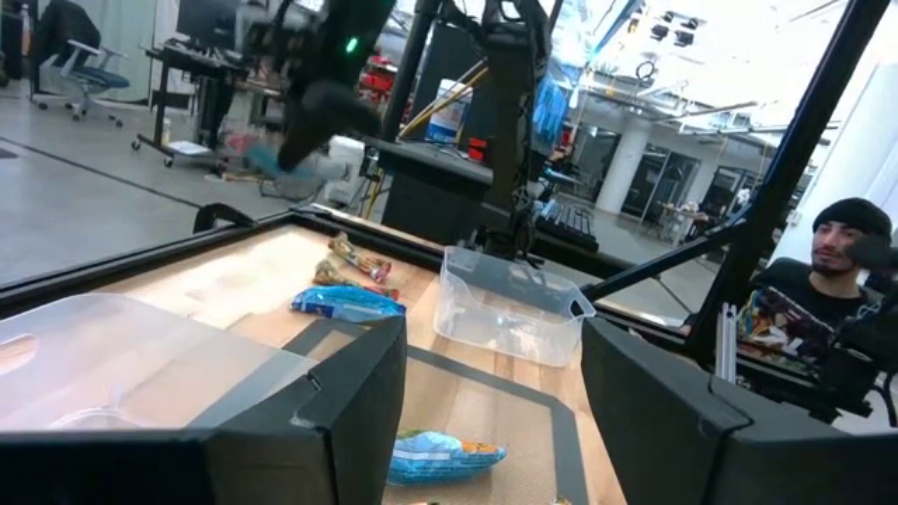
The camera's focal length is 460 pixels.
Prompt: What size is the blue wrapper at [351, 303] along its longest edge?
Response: 12.7 centimetres.

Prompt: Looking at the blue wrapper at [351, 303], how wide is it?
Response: 4.3 centimetres.

